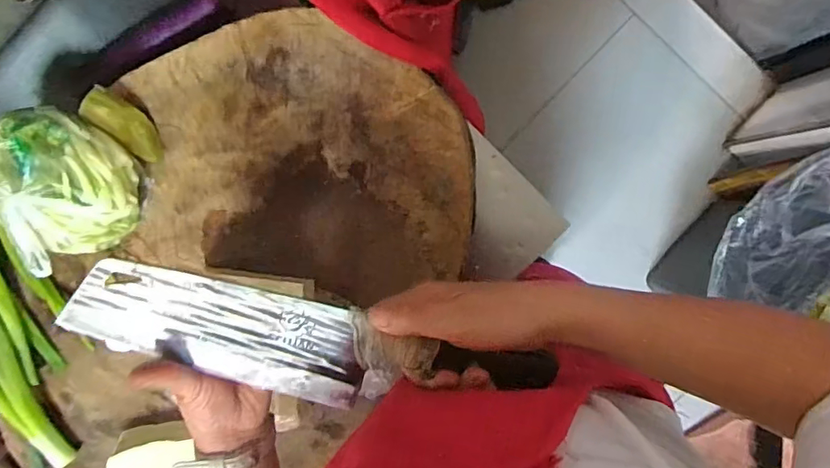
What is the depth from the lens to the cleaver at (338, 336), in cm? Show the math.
Edges: (81, 282), (547, 386)
True size parallel to the image plane ≈ 31.4 cm
Size in the image = √((547 − 81)² + (386 − 282)²) = 477 px
Focal length ≈ 530 px
Distance from the camera = focal length × true size ÷ size in the image = 530 × 31.4 ÷ 477 = 34.9 cm
